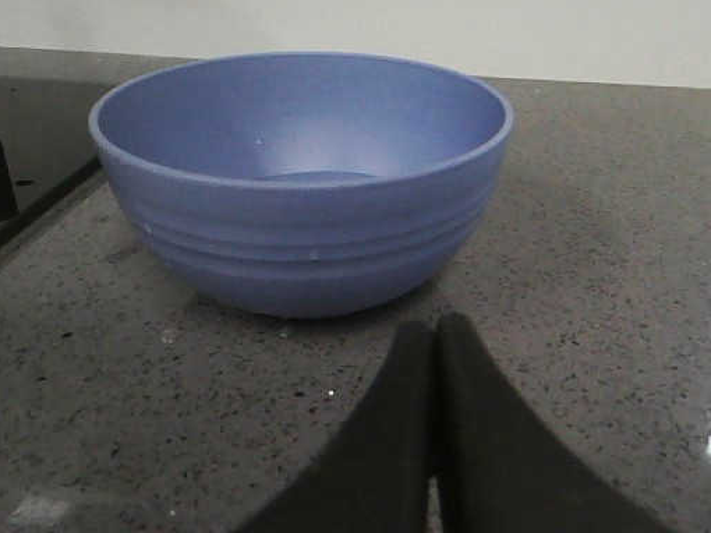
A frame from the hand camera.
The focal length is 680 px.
- how far do I still have to push forward to be even with the bowl at (244, 166)
I need it in inches.
= 8.0
- Does the end effector need a leftward or rightward shift to align with the bowl at (244, 166)?
= left
